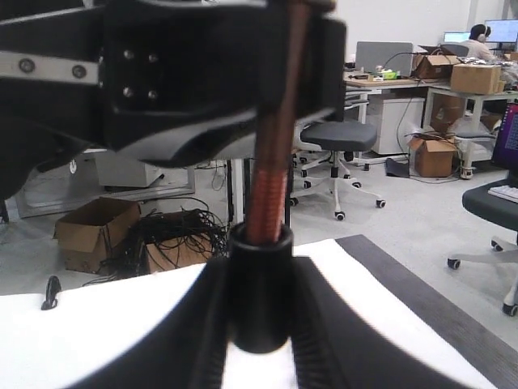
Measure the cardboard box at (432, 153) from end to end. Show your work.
Actual size ≈ 35.4 cm
Edge pixels: (432, 134), (432, 177)
Size in pixels = 177 - 134 = 43 px
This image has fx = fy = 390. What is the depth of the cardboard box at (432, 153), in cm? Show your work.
Distance from the camera = focal length * actual size / size in pixels = 390 * 35.4 / 43 = 321.1 cm
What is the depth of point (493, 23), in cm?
441.8
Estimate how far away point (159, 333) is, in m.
0.076
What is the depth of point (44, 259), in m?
2.178
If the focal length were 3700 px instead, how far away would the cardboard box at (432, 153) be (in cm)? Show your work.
Distance from the camera = focal length * actual size / size in pixels = 3700 * 35.4 / 43 = 3046.0 cm
